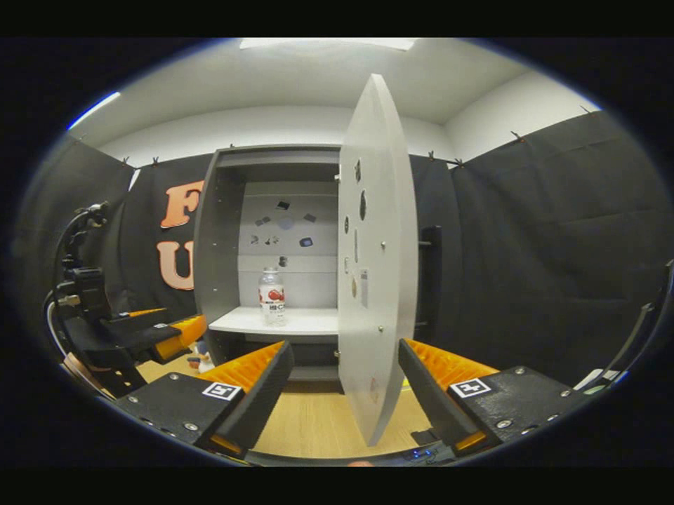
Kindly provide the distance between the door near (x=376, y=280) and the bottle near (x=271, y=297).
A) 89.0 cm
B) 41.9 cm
B

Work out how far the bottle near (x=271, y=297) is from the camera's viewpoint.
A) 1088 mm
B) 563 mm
B

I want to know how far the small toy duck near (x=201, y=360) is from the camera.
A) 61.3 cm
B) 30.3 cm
A

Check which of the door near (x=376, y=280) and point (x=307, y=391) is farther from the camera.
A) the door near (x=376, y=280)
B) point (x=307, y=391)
B

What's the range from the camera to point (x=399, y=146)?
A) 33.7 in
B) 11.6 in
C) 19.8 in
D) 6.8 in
D

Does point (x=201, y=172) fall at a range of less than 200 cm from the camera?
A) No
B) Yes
B

